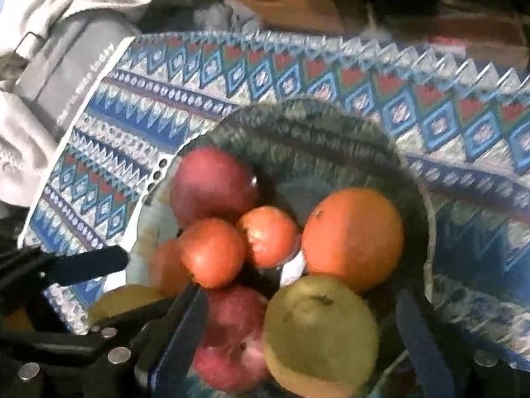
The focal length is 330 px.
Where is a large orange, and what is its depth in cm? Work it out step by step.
Location: (352, 235)
Endpoints: (309, 217), (400, 256)
Size in the image = sqrt((400 - 309)^2 + (256 - 217)^2) = 99 px
Actual size ≈ 6.0 cm
Depth = focal length * actual size / size in the image = 330 * 6.0 / 99 = 20.0 cm
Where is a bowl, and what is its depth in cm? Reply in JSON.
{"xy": [307, 150], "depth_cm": 28.0}
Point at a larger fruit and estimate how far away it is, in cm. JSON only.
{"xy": [319, 328], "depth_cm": 14.8}
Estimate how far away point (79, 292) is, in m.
0.319
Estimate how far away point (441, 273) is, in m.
0.197
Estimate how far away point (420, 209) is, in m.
0.179
